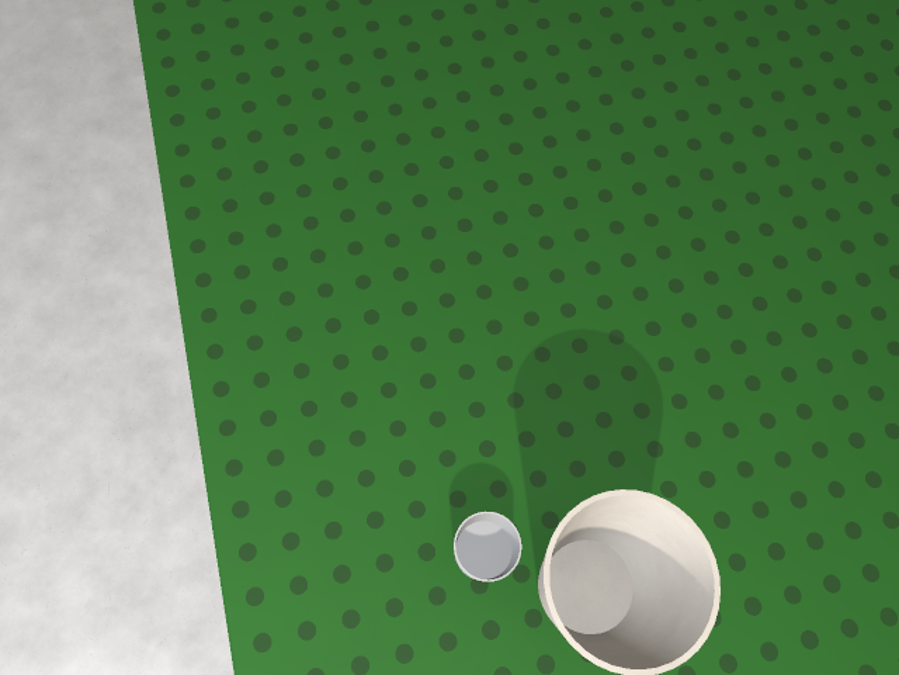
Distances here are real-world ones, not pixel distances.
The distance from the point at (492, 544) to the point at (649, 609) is 0.104 m.
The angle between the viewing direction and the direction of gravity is 20°.
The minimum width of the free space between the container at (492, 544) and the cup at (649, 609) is 0.014 m.
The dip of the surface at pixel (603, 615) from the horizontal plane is 0°.
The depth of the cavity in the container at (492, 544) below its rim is 0.029 m.
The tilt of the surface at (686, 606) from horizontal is 83°.
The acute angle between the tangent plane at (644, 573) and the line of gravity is 7°.
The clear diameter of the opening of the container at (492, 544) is 0.039 m.
